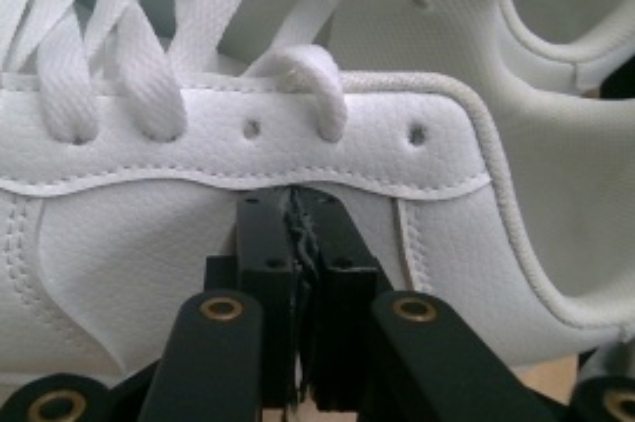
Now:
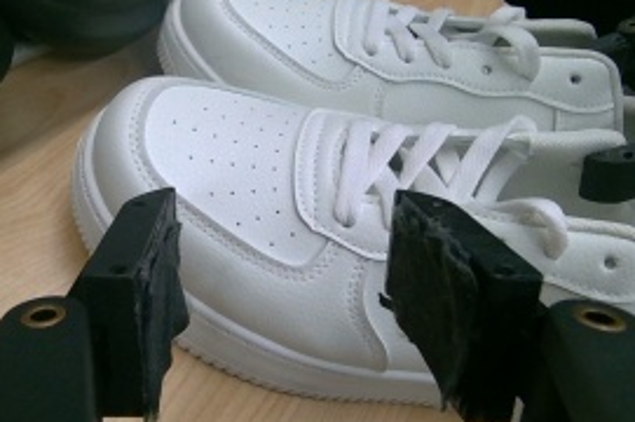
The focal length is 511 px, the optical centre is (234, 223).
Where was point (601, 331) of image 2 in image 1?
on the gripper
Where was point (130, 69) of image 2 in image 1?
out of view
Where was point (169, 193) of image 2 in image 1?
out of view
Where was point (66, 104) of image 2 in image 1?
out of view
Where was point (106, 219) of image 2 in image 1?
out of view
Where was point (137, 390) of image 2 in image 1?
on the gripper
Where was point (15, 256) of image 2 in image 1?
out of view
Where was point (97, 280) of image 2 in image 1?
on the gripper
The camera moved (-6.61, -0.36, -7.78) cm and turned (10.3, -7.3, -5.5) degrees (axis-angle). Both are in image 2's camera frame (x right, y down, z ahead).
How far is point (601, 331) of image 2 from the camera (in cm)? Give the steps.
Same point in image 1: it moves with the camera, so can't triangulate
Depth ≈ 6.6 cm
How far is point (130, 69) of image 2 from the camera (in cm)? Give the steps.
Same point in image 1: out of view, so can't triangulate
Depth ≈ 26.4 cm
